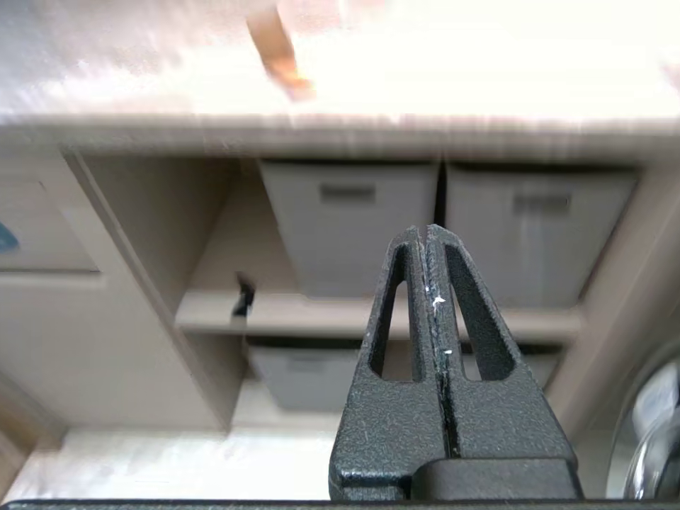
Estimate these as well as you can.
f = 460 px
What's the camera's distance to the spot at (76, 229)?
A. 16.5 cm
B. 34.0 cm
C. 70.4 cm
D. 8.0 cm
C

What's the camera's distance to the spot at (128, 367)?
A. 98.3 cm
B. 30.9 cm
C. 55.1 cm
A

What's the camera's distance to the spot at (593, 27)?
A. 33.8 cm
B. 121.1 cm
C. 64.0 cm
C

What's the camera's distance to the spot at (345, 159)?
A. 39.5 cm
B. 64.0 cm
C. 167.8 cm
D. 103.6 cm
B

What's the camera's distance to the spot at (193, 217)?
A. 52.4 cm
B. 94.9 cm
B

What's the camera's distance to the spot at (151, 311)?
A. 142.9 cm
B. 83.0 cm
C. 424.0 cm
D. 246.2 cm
B

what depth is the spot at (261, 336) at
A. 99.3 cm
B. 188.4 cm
A

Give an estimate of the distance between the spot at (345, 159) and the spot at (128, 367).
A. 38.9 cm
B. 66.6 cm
B

